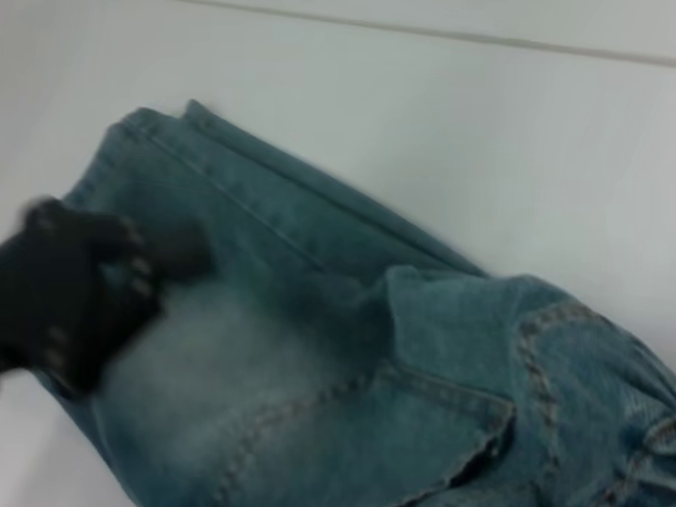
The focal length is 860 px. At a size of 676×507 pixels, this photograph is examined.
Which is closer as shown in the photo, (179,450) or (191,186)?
(179,450)

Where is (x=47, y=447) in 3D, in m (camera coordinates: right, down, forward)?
(-0.158, 0.106, 0.471)

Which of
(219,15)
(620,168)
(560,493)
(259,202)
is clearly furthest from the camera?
(219,15)

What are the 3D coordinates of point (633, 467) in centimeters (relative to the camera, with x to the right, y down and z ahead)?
(10.4, 7.5, 31.2)

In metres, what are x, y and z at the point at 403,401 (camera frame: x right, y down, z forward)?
(0.029, 0.066, 0.385)

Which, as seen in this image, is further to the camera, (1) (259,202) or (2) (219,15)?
(2) (219,15)

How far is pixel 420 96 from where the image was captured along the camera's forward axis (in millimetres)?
470

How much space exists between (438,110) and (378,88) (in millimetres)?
43

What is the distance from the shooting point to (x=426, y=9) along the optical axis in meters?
0.497

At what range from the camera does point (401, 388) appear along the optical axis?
38.9 centimetres

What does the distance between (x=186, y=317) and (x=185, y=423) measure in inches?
2.36

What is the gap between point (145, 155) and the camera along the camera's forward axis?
540mm

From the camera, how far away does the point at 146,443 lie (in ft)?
1.424

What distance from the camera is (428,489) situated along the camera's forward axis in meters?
0.357

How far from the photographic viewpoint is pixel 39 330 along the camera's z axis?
0.352 m

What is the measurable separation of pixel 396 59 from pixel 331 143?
0.199 feet

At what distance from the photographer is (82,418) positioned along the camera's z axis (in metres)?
0.465

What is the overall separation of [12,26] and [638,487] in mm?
583

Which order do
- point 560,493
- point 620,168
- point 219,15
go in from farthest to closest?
1. point 219,15
2. point 620,168
3. point 560,493

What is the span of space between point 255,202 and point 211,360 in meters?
0.093

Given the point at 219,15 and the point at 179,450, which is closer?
the point at 179,450

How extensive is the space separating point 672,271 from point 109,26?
434mm

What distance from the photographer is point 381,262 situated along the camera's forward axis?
425mm
